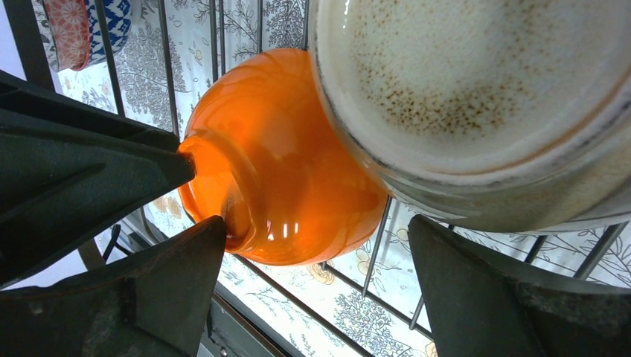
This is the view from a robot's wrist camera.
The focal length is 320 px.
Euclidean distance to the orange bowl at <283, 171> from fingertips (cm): 3.5
